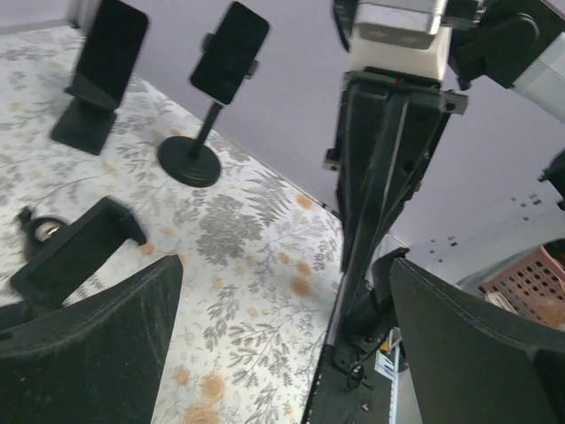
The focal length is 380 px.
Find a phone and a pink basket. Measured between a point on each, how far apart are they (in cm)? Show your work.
Phone: at (240, 34), depth: about 55.4 cm
Pink basket: at (547, 298), depth: about 83.5 cm
Difference in the image plane: about 78.3 cm
Depth difference = 83.5 - 55.4 = 28.1 cm
Distance = sqrt(difference in the image plane^2 + depth difference^2) = sqrt(78.3^2 + 28.1^2) = 83.2 cm
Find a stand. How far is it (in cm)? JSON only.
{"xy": [188, 159], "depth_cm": 64.4}
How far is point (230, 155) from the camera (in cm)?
74.2
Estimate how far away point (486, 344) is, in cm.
7.7
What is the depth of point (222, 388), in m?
0.432
